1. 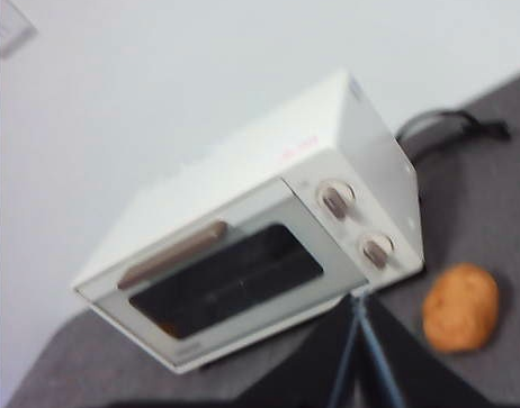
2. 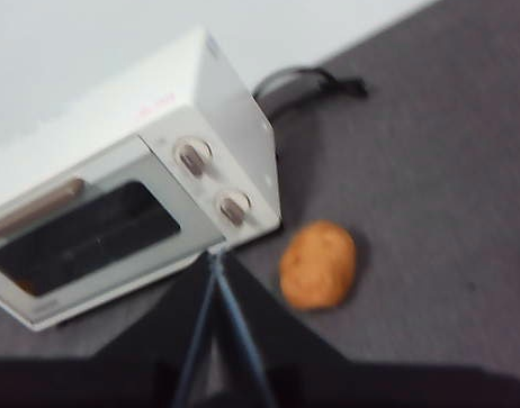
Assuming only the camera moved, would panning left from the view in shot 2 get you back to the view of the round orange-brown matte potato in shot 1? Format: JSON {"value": "yes"}
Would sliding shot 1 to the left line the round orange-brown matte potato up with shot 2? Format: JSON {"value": "yes"}
